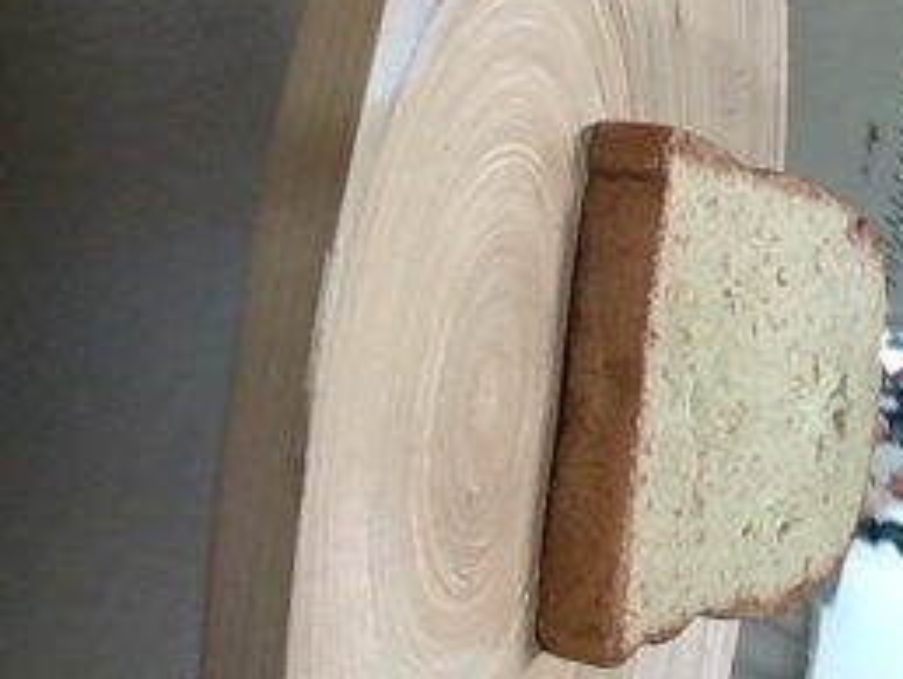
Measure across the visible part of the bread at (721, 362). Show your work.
Physical size: about 9.5 cm
Endpoints: (692, 622), (744, 166)
Apparent size = sqrt((744 - 692)^2 + (622 - 166)^2) = 459 px
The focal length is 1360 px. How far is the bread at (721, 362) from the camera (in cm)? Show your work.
Distance from the camera = focal length * physical size / apparent size = 1360 * 9.5 / 459 = 28.1 cm
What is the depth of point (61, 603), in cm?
29.2
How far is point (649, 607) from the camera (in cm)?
26.6
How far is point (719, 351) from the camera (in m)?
0.276
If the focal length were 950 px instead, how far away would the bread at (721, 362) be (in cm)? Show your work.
Distance from the camera = focal length * physical size / apparent size = 950 * 9.5 / 459 = 19.7 cm
